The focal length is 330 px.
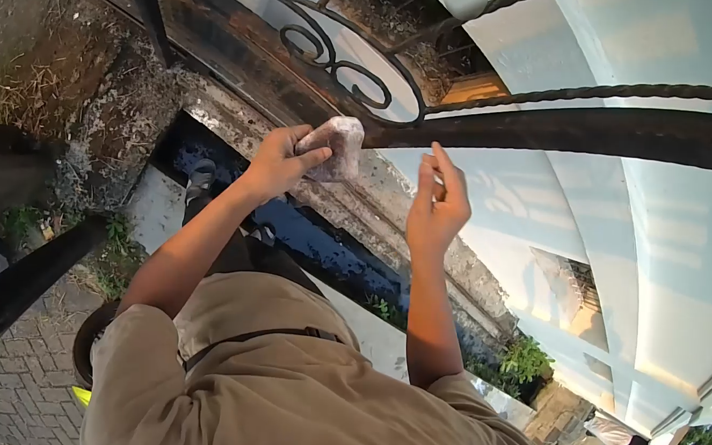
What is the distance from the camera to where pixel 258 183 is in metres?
0.369

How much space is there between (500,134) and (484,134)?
0.082 feet

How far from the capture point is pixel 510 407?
2890 mm

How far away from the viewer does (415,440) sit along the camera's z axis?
0.751ft

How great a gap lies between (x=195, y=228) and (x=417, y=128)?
37.7cm

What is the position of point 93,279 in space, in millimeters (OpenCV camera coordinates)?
(-1129, 255, 1080)

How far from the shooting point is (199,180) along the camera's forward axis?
3.995ft

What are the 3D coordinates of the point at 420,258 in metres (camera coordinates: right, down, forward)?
(0.079, 0.044, 0.398)

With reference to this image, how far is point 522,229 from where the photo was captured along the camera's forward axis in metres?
1.060

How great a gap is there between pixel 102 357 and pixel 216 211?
214 mm

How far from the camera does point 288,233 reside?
1.989 meters

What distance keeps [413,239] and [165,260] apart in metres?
0.295

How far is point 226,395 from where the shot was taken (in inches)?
9.13

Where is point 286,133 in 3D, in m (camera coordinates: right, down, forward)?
(-0.085, -0.111, 0.394)

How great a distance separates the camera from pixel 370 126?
64.2 centimetres

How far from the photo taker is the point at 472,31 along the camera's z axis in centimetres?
42.2
